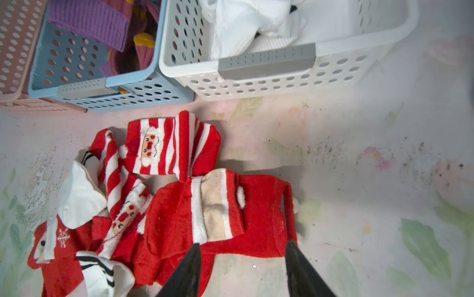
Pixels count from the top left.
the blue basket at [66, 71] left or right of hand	left
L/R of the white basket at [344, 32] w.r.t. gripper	right
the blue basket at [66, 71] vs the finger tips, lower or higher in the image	higher
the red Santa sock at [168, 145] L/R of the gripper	left
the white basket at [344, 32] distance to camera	8.1 in
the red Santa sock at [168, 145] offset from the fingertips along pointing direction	6.0 in
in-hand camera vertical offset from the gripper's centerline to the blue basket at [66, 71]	up: 3.1 in
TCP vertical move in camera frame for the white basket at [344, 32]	up
